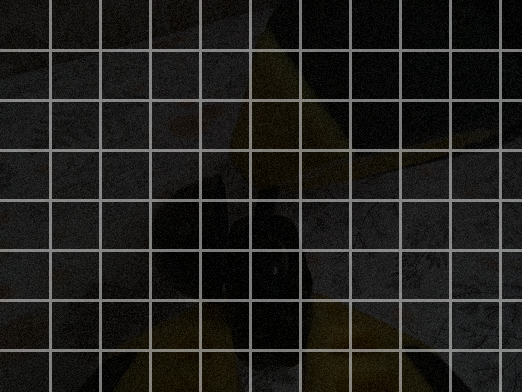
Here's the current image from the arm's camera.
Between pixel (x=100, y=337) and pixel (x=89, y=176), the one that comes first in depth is pixel (x=100, y=337).
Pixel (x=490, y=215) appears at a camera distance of 11.5 inches.
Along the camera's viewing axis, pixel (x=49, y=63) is 18.8 inches out.
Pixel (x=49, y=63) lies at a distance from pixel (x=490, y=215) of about 24.0 inches.
